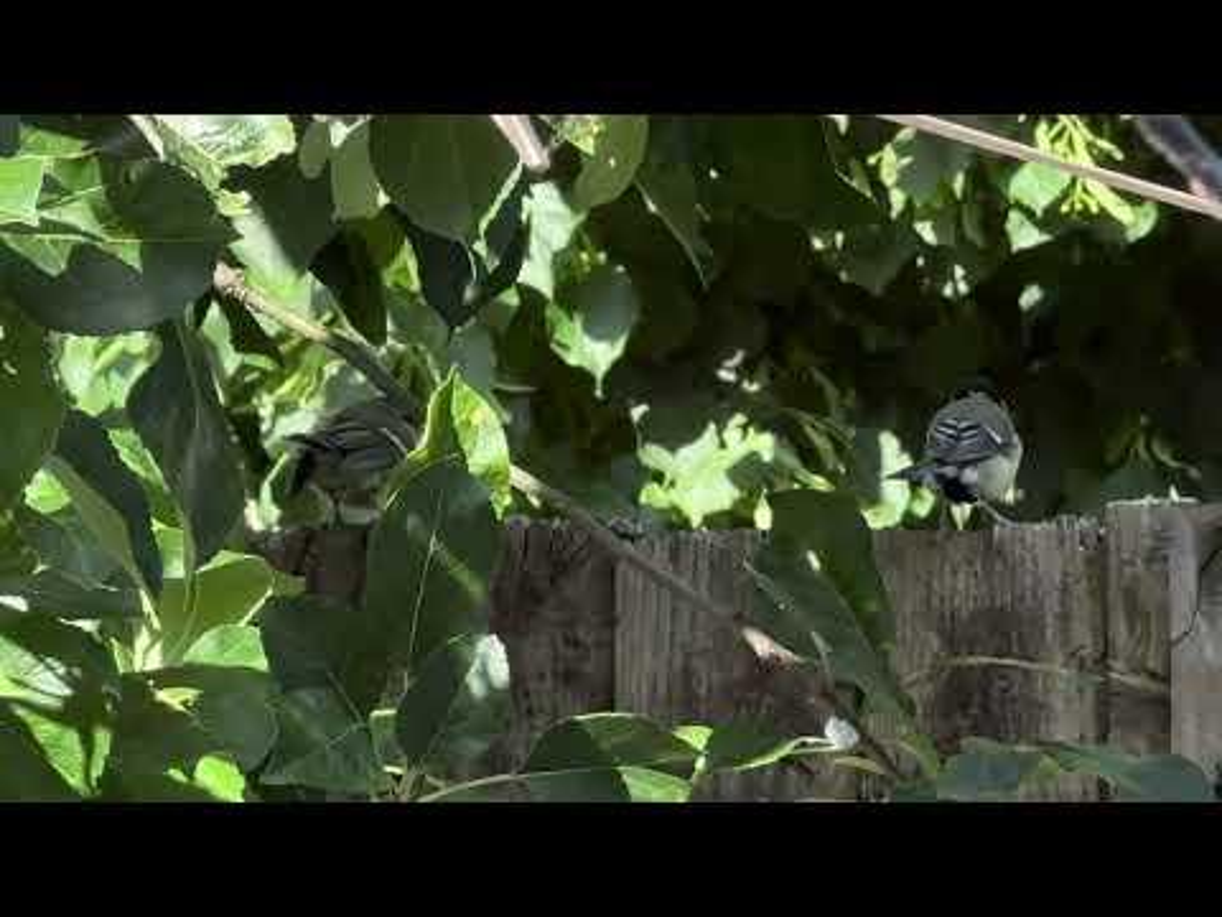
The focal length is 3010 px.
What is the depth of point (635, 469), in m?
2.859
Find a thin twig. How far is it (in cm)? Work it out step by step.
Location: (546, 495)
Edges: (220, 266), (897, 770)
Size in the image = sqrt((897 - 220)**2 + (770 - 266)**2) = 844 px
Physical size ~ 41.9 cm
Depth = focal length * physical size / size in the image = 3010 * 41.9 / 844 = 149.4 cm
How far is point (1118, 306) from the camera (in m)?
2.988
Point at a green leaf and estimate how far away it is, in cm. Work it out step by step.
Location: (189, 439)
Edges: (161, 329), (220, 548)
Size in the image = sqrt((220 - 161)**2 + (548 - 329)**2) = 227 px
Physical size ~ 9.6 cm
Depth = focal length * physical size / size in the image = 3010 * 9.6 / 227 = 127.3 cm
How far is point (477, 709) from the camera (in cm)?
117.3
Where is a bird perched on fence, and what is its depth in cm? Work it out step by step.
Location: (971, 452)
Edges: (963, 503), (981, 380)
Size in the image = sqrt((981 - 963)**2 + (503 - 380)**2) = 124 px
Physical size ~ 10.0 cm
Depth = focal length * physical size / size in the image = 3010 * 10.0 / 124 = 242.7 cm
